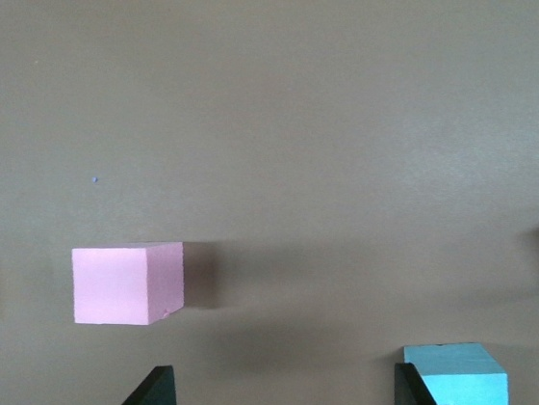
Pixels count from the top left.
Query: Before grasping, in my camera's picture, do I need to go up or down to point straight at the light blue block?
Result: Down
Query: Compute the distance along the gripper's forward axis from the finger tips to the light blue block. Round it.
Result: 3 inches
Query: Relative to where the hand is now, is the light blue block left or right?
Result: Right
